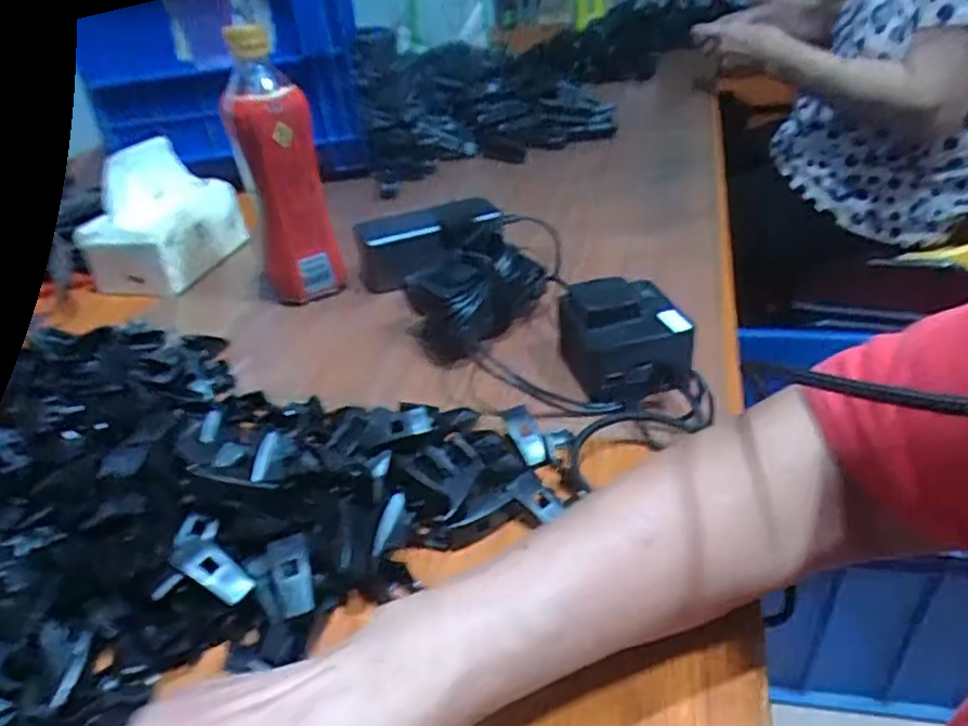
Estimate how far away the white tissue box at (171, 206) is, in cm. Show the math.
Edges: (73, 233), (249, 233)
Actual size: about 17.3 cm
Size in pixels = 249 - 73 = 176 px
Focal length: about 690 px
Depth = focal length * actual size / size in pixels = 690 * 17.3 / 176 = 67.8 cm
